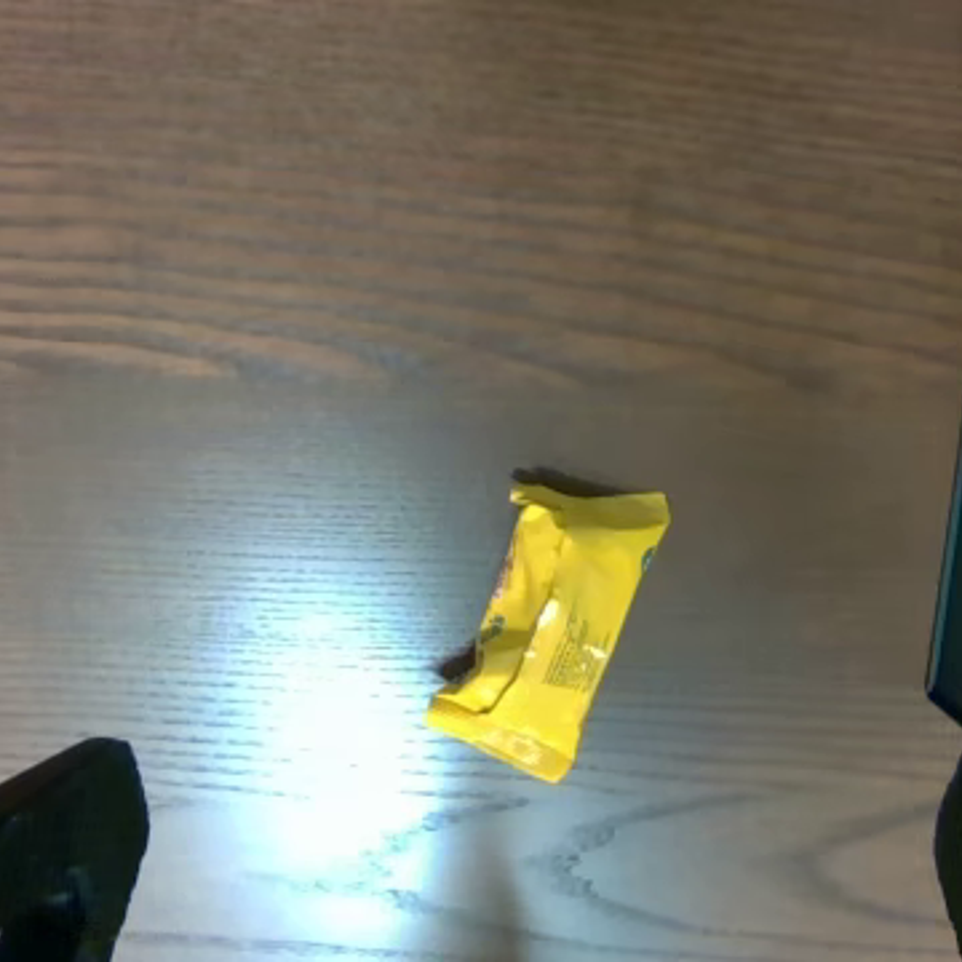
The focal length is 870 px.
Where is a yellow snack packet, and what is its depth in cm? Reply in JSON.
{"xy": [586, 538], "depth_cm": 33.1}
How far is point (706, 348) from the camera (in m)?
0.35
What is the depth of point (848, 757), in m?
0.39
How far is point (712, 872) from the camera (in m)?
0.40
